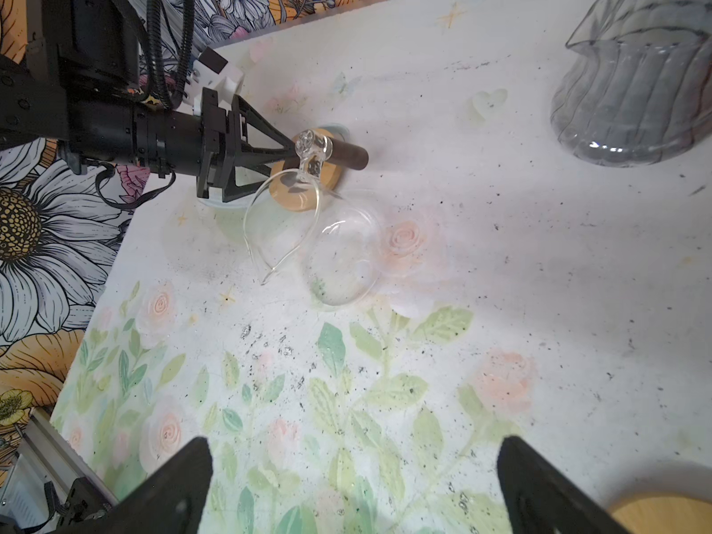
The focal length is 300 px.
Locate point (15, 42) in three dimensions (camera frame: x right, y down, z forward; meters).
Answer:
(-0.510, -0.315, 0.466)

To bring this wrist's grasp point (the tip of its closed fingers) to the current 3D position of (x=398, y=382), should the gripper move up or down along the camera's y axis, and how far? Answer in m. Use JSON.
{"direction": "down", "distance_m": 0.045}

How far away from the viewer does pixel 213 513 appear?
311 millimetres

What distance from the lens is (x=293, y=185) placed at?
369 mm

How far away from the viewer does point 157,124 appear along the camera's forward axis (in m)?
0.288

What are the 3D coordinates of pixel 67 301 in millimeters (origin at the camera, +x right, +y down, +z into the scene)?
(-530, 59, 545)

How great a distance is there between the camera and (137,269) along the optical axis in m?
0.506

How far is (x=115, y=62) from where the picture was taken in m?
0.266

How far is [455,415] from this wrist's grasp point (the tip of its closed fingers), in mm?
184

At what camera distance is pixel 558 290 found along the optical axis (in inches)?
9.44

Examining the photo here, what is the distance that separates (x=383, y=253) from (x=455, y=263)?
7.3 cm

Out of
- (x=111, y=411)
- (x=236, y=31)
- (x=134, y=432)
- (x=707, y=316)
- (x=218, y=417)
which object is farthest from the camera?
(x=236, y=31)

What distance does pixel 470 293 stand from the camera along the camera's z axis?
26.8cm

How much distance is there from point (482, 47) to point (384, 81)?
4.46 inches

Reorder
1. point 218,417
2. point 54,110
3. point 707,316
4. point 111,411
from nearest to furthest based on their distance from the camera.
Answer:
point 707,316 → point 54,110 → point 218,417 → point 111,411

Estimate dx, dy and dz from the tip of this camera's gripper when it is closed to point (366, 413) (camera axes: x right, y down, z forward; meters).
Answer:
(0.011, 0.074, 0.183)

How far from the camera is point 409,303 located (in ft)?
0.946

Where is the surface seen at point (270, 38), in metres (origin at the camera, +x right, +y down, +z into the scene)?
(-0.148, -0.367, 0.534)

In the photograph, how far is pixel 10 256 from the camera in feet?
1.576

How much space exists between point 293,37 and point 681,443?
25.02 inches

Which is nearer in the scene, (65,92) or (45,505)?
(65,92)

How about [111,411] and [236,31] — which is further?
[236,31]

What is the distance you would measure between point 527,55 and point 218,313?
17.64 inches

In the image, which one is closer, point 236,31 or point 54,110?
point 54,110

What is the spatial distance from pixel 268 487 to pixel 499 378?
246 mm

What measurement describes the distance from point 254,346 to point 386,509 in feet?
0.689

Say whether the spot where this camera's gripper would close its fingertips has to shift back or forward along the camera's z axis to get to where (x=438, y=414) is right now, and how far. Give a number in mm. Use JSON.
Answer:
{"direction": "forward", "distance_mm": 157}
